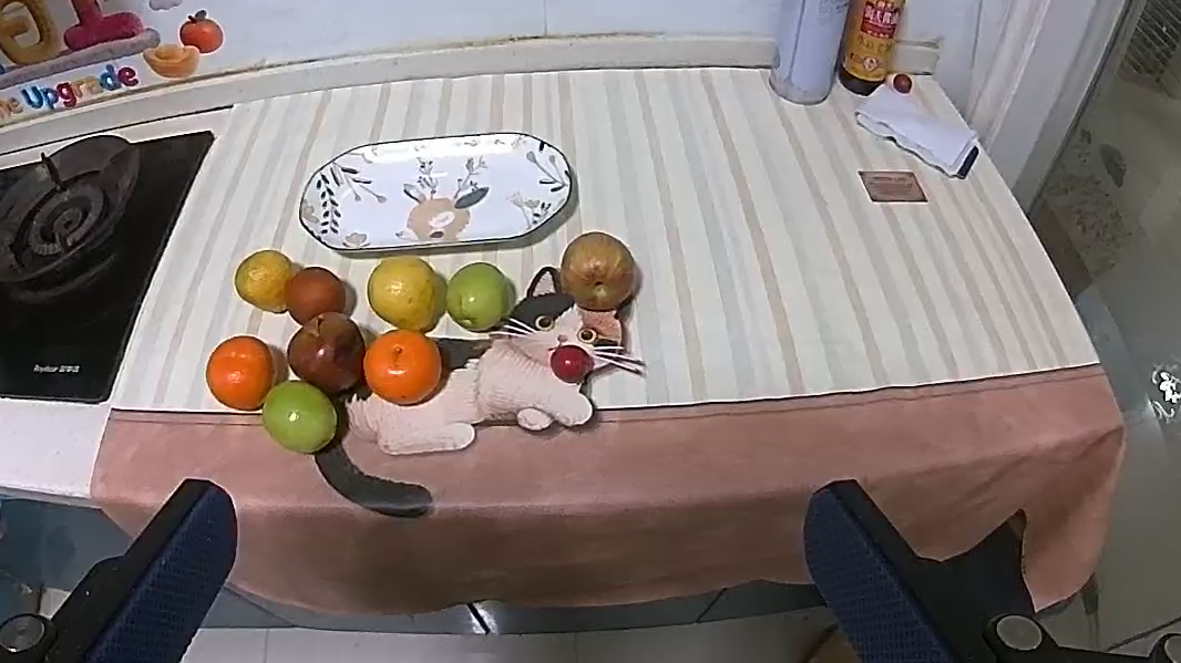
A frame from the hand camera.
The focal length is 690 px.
Q1. When sorting by increasing size, is it an error if the oval white patterned plate seen at (483, 189) comes later than the dark red apple seen at (324, 354)?
A1. no

Q2. Would making a life-size cutout of the oval white patterned plate seen at (483, 189) as large as the dark red apple seen at (324, 354) really is require scaling it up?
A2. no

Q3. Shooting from very close at one fixed distance, which of the green apple seen at (478, 299) or the striped cream counter cloth seen at (815, 333) would need more photos stitched together to cover all of it?
A3. the striped cream counter cloth

Q4. To put the striped cream counter cloth seen at (815, 333) at the image centre by turning the camera, should the camera turn left or right?
A4. right

